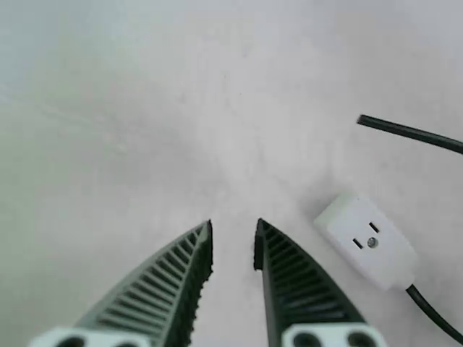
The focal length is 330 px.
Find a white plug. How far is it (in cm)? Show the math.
Pixel: (352, 223)
Edges: (331, 203), (412, 283)
Span in the image = sqrt((412 - 331)^2 + (283 - 203)^2) = 114 px
Real span ≈ 5.6 cm
Depth = focal length * real span / span in the image = 330 * 5.6 / 114 = 16.2 cm
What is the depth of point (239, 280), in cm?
17.3
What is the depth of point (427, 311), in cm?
16.9
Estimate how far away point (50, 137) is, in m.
0.173
